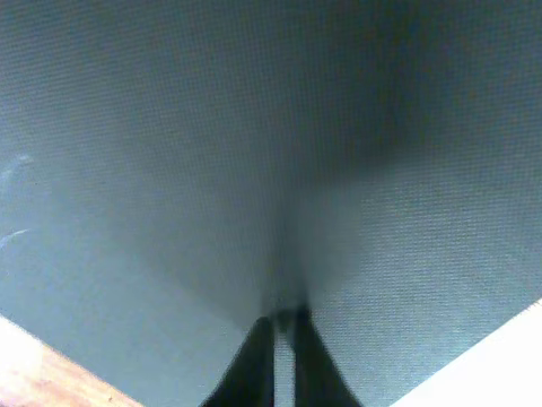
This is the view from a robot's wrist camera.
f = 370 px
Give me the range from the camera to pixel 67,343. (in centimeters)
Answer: around 11.1 centimeters
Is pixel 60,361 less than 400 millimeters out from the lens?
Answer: yes
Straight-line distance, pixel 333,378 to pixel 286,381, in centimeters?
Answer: around 3.4 centimeters
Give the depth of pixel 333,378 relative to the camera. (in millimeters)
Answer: around 63 millimeters
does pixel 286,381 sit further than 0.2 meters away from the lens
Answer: no
